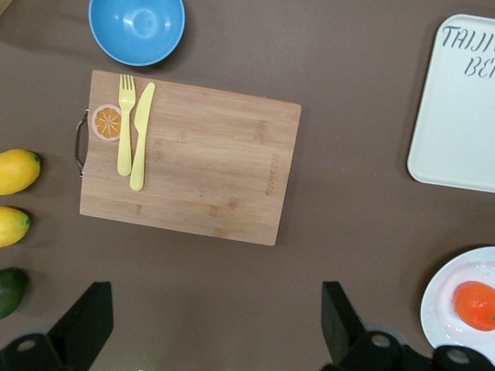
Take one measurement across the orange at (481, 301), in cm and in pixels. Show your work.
Real span ≈ 7.1 cm
Edges: (472, 326), (488, 286)
Apparent span = sqrt((488 - 472)^2 + (326 - 286)^2) = 43 px
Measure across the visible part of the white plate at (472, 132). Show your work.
Real span ≈ 26.7 cm
Edges: (467, 188), (491, 19)
Apparent span = sqrt((491 - 467)^2 + (188 - 19)^2) = 171 px
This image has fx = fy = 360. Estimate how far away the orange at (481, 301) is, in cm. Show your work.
Depth = focal length * real span / apparent span = 360 * 7.1 / 43 = 59.4 cm
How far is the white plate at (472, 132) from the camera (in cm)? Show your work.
Depth = focal length * real span / apparent span = 360 * 26.7 / 171 = 56.2 cm
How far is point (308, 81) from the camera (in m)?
0.560
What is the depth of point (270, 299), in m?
0.626
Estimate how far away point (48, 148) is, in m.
0.581
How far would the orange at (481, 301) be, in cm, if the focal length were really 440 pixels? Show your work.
Depth = focal length * real span / apparent span = 440 * 7.1 / 43 = 72.7 cm
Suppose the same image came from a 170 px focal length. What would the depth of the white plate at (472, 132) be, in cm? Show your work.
Depth = focal length * real span / apparent span = 170 * 26.7 / 171 = 26.5 cm
